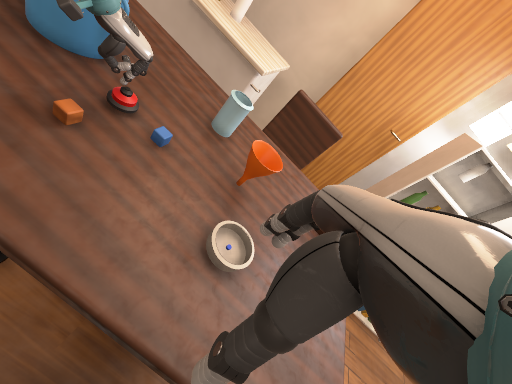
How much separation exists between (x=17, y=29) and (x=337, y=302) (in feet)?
2.533

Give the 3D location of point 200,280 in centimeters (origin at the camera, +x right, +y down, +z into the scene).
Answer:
(-10.9, 17.4, 43.6)

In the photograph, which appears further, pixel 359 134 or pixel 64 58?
pixel 359 134

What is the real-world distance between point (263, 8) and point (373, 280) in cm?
251.8

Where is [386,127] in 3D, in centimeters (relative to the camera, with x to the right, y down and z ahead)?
(112.3, -55.5, 190.7)

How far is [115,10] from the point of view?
0.379 m

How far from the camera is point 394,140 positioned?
1935 millimetres

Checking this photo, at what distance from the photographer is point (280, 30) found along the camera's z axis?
78.77 inches

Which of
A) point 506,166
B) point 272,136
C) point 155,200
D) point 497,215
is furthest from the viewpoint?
point 506,166

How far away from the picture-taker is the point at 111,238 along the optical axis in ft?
1.239

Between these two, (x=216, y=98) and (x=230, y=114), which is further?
(x=216, y=98)

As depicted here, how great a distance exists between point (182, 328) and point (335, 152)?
2.102 m

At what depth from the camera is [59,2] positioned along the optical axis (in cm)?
29.6

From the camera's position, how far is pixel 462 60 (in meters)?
1.540

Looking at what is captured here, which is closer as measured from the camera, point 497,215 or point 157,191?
point 157,191

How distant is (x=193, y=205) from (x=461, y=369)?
51.2 cm

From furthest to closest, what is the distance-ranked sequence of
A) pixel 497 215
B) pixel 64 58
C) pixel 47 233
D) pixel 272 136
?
pixel 497 215 > pixel 272 136 > pixel 64 58 > pixel 47 233

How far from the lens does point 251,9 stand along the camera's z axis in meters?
1.999

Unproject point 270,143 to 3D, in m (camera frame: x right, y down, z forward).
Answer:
(0.061, -0.204, 0.933)

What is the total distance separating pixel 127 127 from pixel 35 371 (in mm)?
900

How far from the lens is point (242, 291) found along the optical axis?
48.1 cm

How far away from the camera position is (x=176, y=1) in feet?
4.244
